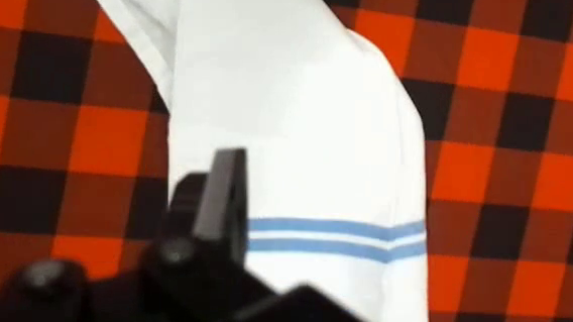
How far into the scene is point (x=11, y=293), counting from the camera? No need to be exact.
about 11 centimeters
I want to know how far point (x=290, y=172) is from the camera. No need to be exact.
about 47 centimeters
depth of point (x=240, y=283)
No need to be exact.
about 11 centimeters
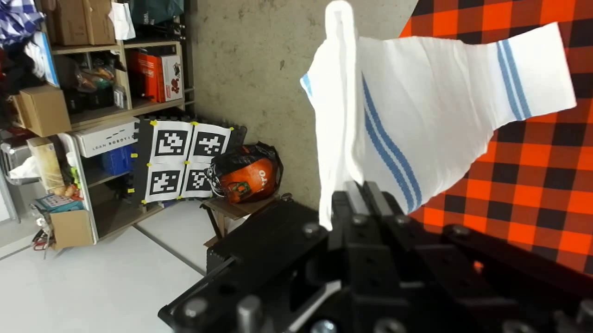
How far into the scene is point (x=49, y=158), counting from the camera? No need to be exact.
about 165 centimeters
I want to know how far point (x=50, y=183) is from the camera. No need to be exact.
about 171 centimeters
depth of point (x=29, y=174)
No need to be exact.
about 169 centimeters
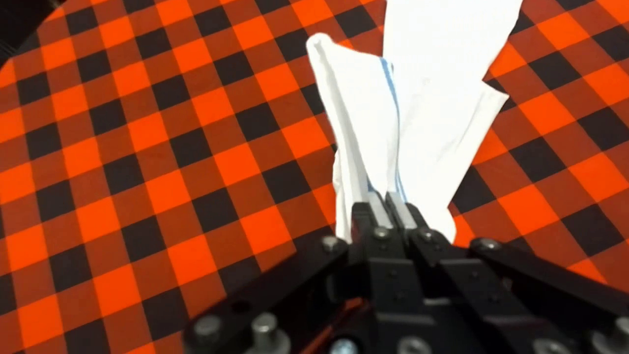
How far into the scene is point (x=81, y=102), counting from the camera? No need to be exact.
about 45 centimeters
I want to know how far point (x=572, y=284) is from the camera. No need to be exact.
about 10 centimeters
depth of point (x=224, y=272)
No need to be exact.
about 36 centimeters
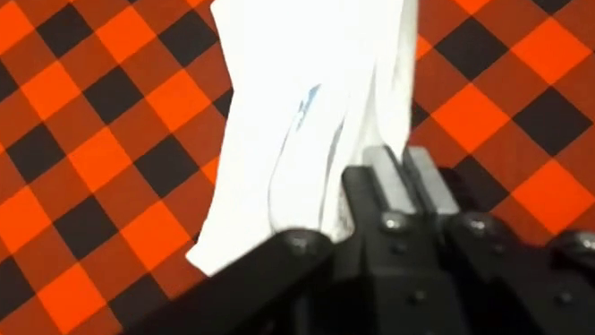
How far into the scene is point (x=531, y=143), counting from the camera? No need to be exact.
about 50 centimeters
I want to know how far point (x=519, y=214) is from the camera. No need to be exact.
about 49 centimeters
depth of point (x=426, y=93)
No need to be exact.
about 52 centimeters
